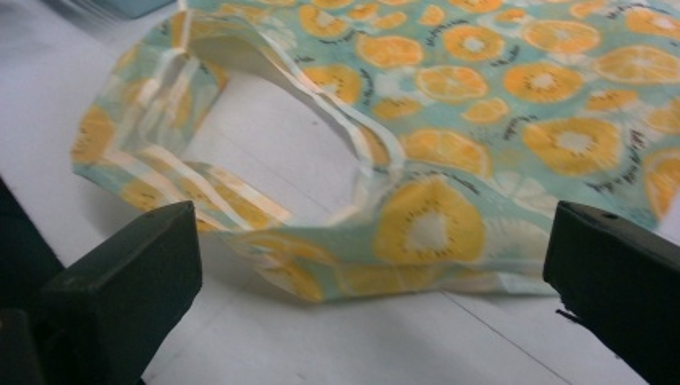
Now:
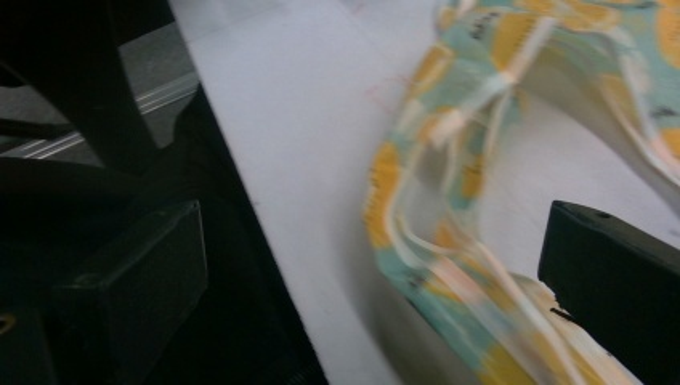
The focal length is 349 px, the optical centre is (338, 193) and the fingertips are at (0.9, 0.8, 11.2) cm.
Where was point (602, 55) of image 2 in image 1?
[251, 31]
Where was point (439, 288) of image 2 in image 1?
[103, 163]
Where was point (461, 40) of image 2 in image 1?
[154, 37]
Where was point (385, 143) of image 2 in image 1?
[93, 106]
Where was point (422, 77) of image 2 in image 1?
[121, 61]
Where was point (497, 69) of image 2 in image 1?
[172, 47]
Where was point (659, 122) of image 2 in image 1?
[300, 64]
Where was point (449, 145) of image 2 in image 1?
[152, 103]
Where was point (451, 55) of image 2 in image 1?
[143, 44]
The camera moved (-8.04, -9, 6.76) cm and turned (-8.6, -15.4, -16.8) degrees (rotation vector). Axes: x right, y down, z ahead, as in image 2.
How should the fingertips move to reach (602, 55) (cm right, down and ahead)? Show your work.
Same point in image 1: (251, 31)
Lens distortion: small
With the camera's turn undone = (251, 31) rotated by (8.6, 15.4, 16.8) degrees = (404, -41)
Shift in x = 404 - 602 = -198 px
Pixels from centre = 404 - 338 = 66 px
Depth = (focal length · move right - pixels from centre · move ahead) / shift = (349 · (-8.04) - 66 · 6.76) / (-198) = (-2805.96 - 446.16) / (-198) = -3252.12 / (-198) = 16.4 cm
Right of the camera = (x - centre x) · depth / focal length = (602 - 338) · 16.4 / 349 = 12.4 cm
Down from the camera = (y - centre y) · depth / focal length = (55 - 193) · 16.4 / 349 = -6.5 cm
From the fingertips = (right, down, depth) - fingertips = (12.4, -6.5, 16.4) - (0.9, 0.8, 11.2) = (11.5, -7.3, 5.2) cm
Between the fingers? no
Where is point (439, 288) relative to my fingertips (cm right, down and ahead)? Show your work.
Same point in image 1: (103, 163)
Lens distortion: small
With the camera's turn undone = (103, 163) rotated by (8.6, 15.4, 16.8) degrees = (238, 68)
Shift in y = 68 - 288 = -220 px
Pixels from centre = 68 - 193 = -125 px
Depth = (focal length · move down - pixels from centre · move ahead) / shift = (349 · (-9) - (-125) · 6.76) / (-220) = (-3141 - (-845)) / (-220) = -2296 / (-220) = 10.4 cm
Right of the camera = (x - centre x) · depth / focal length = (439 - 338) · 10.4 / 349 = 3.0 cm
Down from the camera = (y - centre y) · depth / focal length = (288 - 193) · 10.4 / 349 = 2.8 cm
From the fingertips = (right, down, depth) - fingertips = (3.0, 2.8, 10.4) - (0.9, 0.8, 11.2) = (2.1, 2.0, -0.8) cm
Between the fingers? maybe
